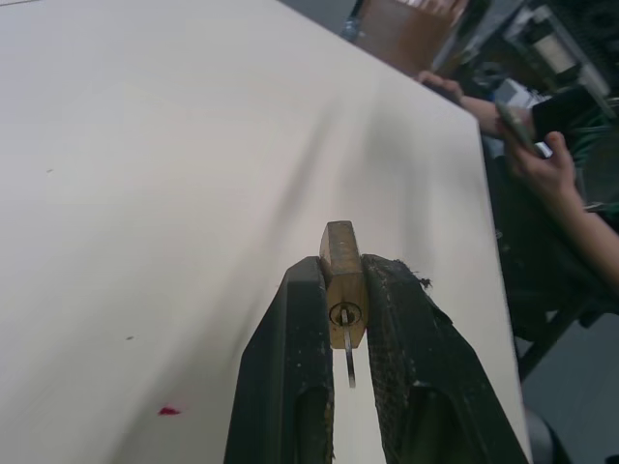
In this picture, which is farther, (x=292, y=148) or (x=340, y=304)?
(x=292, y=148)

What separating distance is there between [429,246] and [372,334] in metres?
0.210

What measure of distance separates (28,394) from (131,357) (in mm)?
32

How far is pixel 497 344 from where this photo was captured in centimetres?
24.6

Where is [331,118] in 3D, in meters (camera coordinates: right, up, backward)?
(0.019, 0.105, -0.342)

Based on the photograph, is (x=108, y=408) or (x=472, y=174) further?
(x=472, y=174)

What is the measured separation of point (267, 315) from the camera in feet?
0.250

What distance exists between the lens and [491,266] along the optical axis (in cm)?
29.9

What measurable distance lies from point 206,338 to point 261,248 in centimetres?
6.1

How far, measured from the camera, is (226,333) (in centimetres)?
16.6

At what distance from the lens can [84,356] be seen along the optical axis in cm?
13.6

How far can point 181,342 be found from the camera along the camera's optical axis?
154 millimetres

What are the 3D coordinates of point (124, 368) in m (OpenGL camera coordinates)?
(-0.069, -0.050, -0.139)

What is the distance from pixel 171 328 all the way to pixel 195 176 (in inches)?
3.77

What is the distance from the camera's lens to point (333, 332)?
0.093m

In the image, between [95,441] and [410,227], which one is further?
[410,227]

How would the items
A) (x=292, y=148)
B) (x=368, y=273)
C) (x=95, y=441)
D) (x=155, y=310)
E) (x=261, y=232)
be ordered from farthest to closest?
(x=292, y=148) → (x=261, y=232) → (x=155, y=310) → (x=95, y=441) → (x=368, y=273)

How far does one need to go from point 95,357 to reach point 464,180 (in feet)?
1.175

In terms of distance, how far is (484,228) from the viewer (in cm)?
33.6

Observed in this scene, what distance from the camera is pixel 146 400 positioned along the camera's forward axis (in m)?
0.135

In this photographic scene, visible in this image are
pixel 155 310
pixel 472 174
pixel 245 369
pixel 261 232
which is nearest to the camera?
pixel 245 369

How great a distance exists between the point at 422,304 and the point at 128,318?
124mm

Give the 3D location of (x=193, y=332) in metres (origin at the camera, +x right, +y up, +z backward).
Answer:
(-0.049, -0.041, -0.160)
